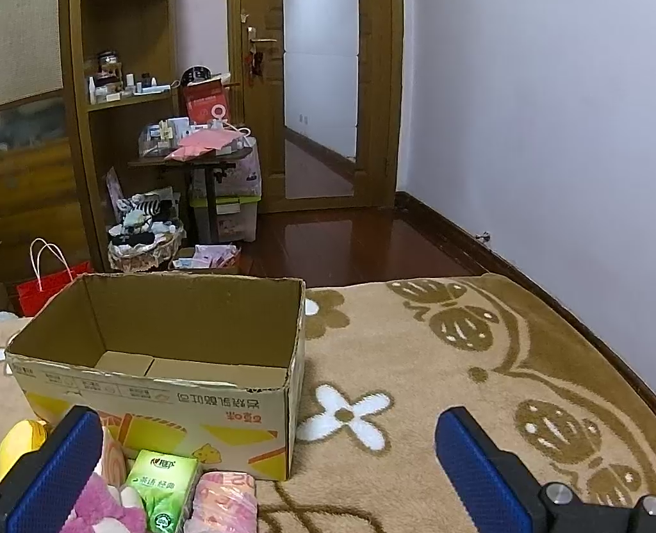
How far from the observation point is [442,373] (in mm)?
396

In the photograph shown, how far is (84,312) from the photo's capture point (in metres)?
0.365

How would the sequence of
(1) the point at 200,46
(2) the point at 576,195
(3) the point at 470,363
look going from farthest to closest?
(1) the point at 200,46 → (2) the point at 576,195 → (3) the point at 470,363

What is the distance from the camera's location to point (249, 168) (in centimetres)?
154.4

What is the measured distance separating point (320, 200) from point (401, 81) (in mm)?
829

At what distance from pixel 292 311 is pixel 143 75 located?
1.396 meters

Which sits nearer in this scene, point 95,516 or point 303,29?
point 95,516

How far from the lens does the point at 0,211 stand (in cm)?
115.0

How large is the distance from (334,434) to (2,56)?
4.931ft

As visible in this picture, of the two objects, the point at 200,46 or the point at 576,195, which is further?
the point at 200,46

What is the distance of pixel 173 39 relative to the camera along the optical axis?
4.204 feet

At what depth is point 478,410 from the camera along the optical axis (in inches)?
13.70

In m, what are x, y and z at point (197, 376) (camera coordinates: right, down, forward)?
(-0.135, 0.115, 0.385)

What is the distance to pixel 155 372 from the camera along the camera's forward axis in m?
0.385

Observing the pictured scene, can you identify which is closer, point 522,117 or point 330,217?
point 522,117

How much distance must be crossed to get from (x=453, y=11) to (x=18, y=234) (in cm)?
214.0

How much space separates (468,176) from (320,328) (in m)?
1.496

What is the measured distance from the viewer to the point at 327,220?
212.1cm

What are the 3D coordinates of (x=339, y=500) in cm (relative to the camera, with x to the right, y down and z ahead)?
(1.4, 17.9, 26.6)

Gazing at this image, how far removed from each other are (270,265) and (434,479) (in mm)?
1395

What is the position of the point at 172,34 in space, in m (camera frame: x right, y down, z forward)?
(-0.570, -0.928, 1.272)

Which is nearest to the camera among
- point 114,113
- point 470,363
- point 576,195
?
point 470,363

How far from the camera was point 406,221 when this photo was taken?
219.8cm
